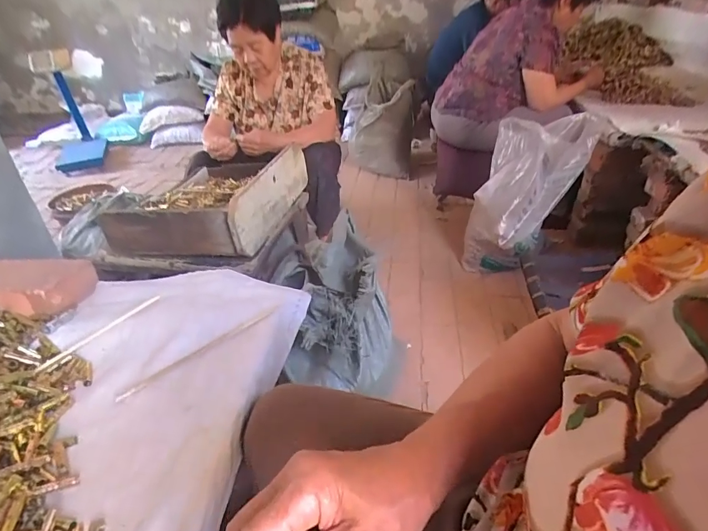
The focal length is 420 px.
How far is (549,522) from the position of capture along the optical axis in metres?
0.200

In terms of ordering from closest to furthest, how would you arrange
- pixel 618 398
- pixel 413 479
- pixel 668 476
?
pixel 668 476, pixel 618 398, pixel 413 479

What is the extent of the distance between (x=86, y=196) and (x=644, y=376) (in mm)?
1968

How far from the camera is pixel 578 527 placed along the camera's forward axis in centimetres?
18.3

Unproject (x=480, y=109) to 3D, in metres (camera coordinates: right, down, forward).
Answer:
(0.551, -0.679, 1.821)

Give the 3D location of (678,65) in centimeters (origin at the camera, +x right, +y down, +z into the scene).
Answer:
(153.3, -94.3, 197.2)

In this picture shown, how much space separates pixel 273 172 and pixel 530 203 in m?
0.897

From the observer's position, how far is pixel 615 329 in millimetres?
229

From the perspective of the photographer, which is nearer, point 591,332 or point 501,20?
point 591,332

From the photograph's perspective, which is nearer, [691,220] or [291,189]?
[691,220]

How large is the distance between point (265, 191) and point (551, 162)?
1.002 meters

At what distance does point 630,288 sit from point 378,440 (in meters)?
0.296

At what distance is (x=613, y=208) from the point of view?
5.349 ft

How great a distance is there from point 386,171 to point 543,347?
264.8 cm

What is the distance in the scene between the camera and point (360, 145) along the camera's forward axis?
7.477ft

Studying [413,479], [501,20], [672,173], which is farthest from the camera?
[501,20]

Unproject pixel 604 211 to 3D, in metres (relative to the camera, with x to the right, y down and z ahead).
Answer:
(0.986, -0.211, 1.642)

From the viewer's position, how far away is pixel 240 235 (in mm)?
931

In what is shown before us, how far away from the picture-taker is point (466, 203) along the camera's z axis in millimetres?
1987

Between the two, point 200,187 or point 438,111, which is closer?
point 200,187

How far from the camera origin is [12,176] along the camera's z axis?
0.788m

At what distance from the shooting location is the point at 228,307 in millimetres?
606

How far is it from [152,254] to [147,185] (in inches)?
65.55
